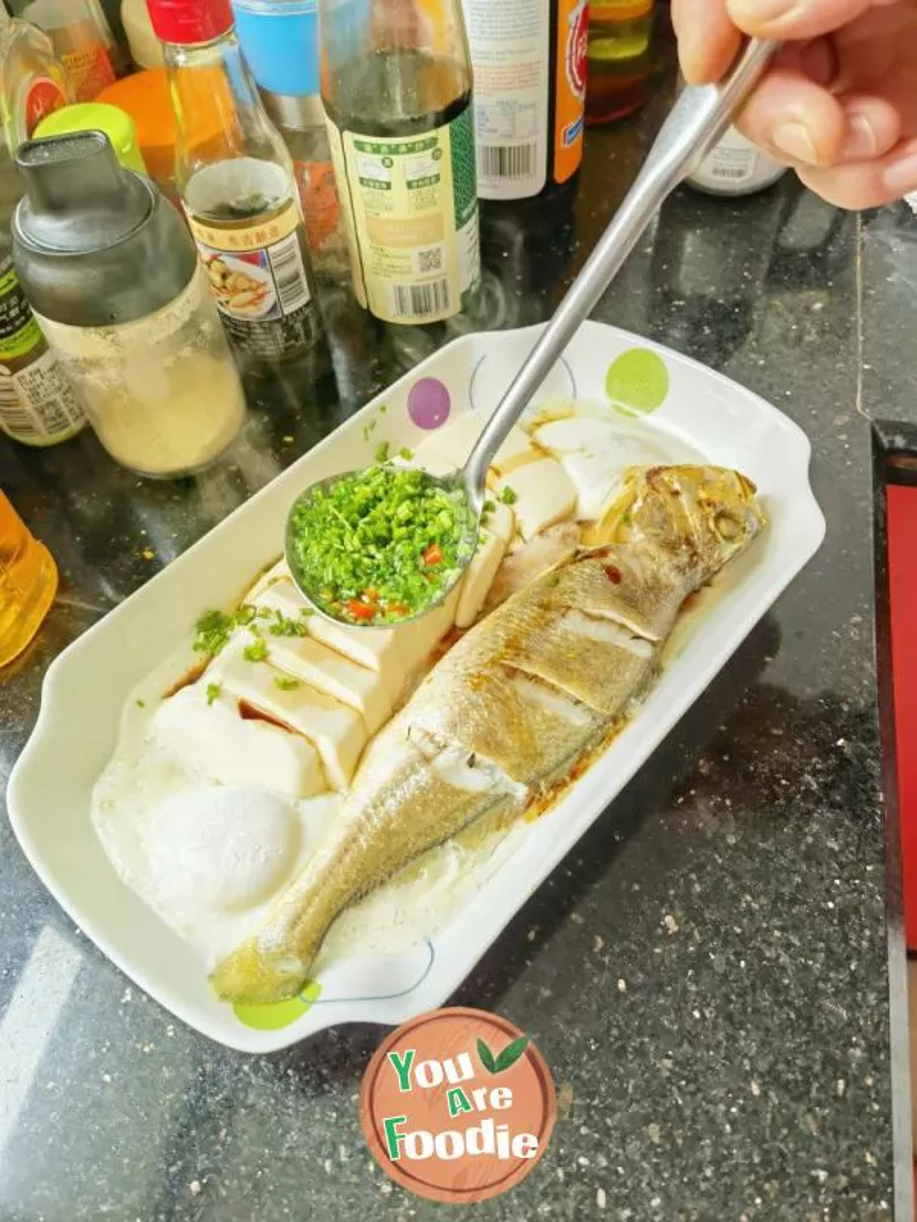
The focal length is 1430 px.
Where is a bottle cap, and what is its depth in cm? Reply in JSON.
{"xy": [95, 235], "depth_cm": 51.5}
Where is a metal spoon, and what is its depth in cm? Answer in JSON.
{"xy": [589, 286], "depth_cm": 51.9}
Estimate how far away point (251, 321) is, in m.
0.624
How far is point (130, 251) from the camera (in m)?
0.520
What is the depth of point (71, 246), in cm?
51.5
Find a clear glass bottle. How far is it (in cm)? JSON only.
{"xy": [126, 306], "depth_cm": 53.3}
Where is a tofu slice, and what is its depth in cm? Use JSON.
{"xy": [237, 746], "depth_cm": 53.2}
